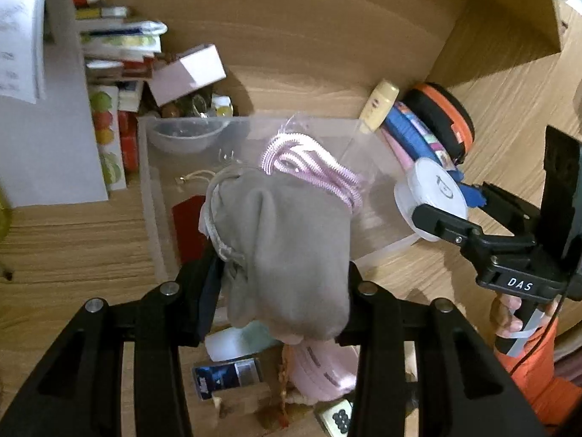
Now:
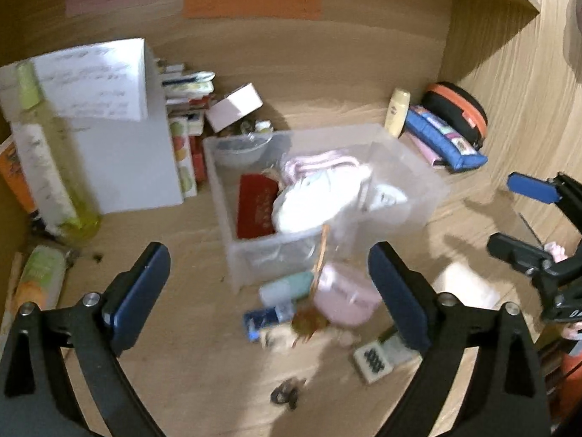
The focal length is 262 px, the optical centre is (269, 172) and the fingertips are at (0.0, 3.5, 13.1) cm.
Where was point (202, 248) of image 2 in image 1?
[132, 270]
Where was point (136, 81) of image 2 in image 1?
[30, 36]
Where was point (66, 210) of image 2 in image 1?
out of view
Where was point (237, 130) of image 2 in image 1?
[187, 105]
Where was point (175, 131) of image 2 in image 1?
[99, 105]
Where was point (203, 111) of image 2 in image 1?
[143, 79]
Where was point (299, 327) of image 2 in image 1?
[261, 396]
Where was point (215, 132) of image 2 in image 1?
[158, 107]
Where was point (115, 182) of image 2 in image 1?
[25, 168]
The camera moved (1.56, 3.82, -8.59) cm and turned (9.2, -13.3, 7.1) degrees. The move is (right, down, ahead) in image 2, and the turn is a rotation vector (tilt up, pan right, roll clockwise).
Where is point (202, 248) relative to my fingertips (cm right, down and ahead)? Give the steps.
Same point in image 1: (132, 270)
Lens distortion: too large to triangulate
Depth by eye ≈ 26.9 cm
Right of the camera ≈ -7.2 cm
Down from the camera ≈ 8.1 cm
Offset = (right, down, depth) − fingertips = (-7.2, 8.1, 26.9) − (0.0, 3.5, 13.1) = (-7.2, 4.6, 13.8) cm
Between the fingers? no
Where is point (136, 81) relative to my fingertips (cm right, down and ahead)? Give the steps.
Same point in image 1: (30, 36)
Lens distortion: too large to triangulate
Depth by eye ≈ 17.9 cm
Right of the camera ≈ -10.5 cm
Down from the camera ≈ -7.2 cm
Offset = (right, down, depth) − fingertips = (-10.5, -7.2, 17.9) − (0.0, 3.5, 13.1) = (-10.5, -10.7, 4.8) cm
Between the fingers? no
